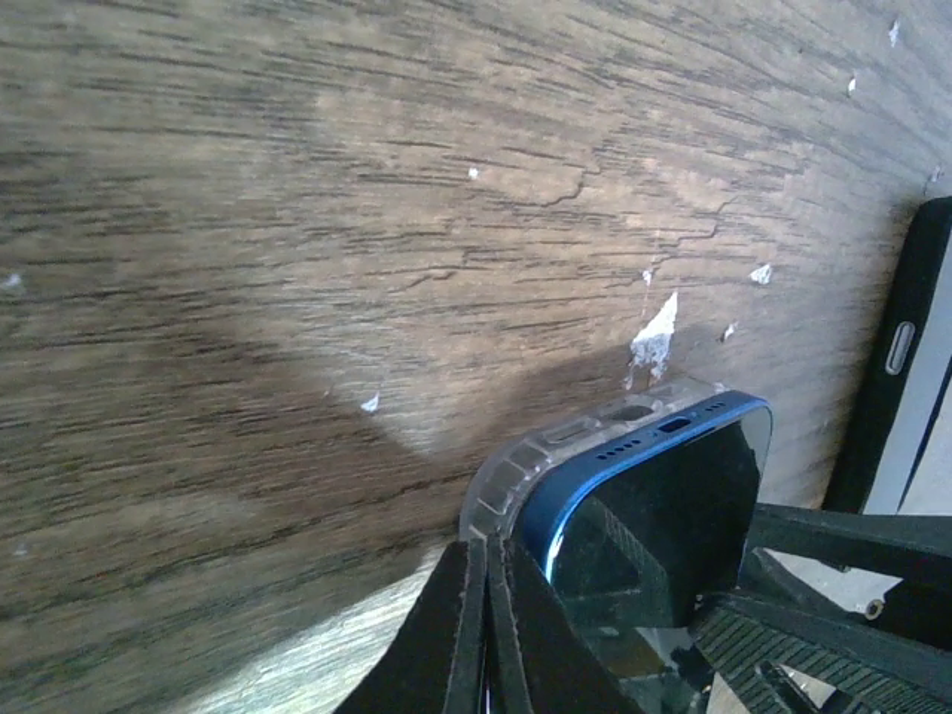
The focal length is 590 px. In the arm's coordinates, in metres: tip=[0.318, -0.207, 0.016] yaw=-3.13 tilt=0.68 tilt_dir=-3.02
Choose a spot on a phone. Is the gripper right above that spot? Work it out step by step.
Phone: pixel (903, 386)
Going straight down, the gripper lands at: (451, 545)
Error right in the image ~ 0.192 m
Error up in the image ~ -0.019 m (measured parallel to the ground, though from here the point appears above the landing spot)
Image right, in the arm's axes = (cos(yaw), sin(yaw)) = (cos(-3.13), sin(-3.13)) = (-1.000, -0.012)
Image up, in the arm's axes = (-sin(yaw), cos(yaw)) = (0.012, -1.000)
Move = error right * image right + error up * image up = 0.192 * (-1.000, -0.012) + (-0.019) * (0.012, -1.000) = (-0.192, 0.017) m
Goal = tip + move = (0.318, -0.207) + (-0.192, 0.017) = (0.126, -0.190) m
Distance to move = sqrt((-0.192)**2 + 0.017**2) = 0.193 m
Lined up (within 0.02 m)? 0.193 >= 0.02, so no
